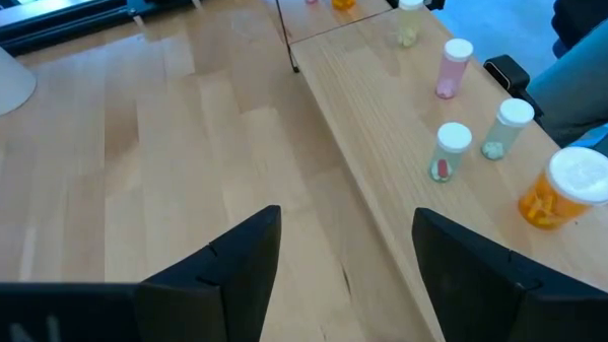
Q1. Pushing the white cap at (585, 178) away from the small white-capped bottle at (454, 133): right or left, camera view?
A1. right

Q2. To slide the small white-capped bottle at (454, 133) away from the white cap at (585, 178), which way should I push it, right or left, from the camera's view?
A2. left

